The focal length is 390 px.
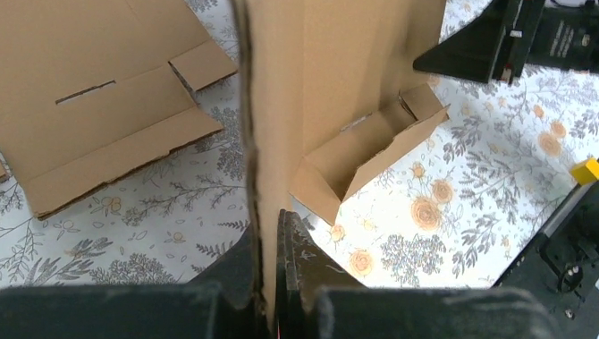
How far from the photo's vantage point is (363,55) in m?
0.371

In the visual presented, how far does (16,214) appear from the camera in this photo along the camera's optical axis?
1.039 ft

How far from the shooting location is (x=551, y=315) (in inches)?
17.43

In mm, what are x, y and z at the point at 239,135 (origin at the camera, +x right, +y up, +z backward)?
(-66, 37, -413)

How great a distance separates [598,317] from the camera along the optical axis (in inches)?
18.24

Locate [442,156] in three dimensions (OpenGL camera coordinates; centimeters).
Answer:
(17.9, 1.6, -49.1)

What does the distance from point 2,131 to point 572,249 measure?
642 millimetres

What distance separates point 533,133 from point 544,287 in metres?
0.224

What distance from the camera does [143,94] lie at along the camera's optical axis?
0.393 meters

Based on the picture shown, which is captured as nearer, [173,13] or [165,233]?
[165,233]

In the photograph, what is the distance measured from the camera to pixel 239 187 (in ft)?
1.278

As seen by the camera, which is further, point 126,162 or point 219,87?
point 219,87

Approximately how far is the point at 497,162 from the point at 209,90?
0.383m

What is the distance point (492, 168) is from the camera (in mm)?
511

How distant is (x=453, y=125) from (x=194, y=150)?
341 mm

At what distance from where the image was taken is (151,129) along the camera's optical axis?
38.0cm

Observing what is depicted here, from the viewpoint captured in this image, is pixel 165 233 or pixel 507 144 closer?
pixel 165 233

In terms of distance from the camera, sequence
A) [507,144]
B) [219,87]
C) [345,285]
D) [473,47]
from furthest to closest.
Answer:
[507,144], [219,87], [473,47], [345,285]

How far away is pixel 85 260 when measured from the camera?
320mm

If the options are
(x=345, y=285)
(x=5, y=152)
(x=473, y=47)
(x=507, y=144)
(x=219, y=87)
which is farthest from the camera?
(x=507, y=144)

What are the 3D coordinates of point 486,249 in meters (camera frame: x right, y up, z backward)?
(0.220, -0.094, -0.457)

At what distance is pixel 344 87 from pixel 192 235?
0.675 feet

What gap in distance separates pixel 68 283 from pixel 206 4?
348 mm
